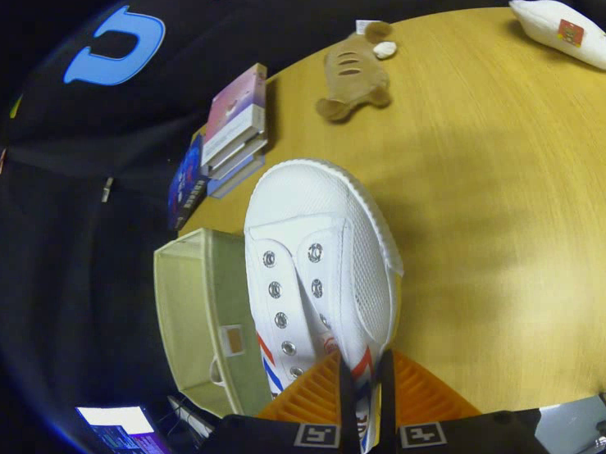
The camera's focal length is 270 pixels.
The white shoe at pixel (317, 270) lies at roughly 12 centimeters from the camera.
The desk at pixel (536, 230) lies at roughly 18 centimeters from the camera.
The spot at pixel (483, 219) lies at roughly 22 centimeters from the camera.
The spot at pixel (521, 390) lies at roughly 15 centimeters from the camera.
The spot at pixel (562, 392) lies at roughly 12 centimeters from the camera.
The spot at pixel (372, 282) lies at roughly 11 centimeters from the camera.
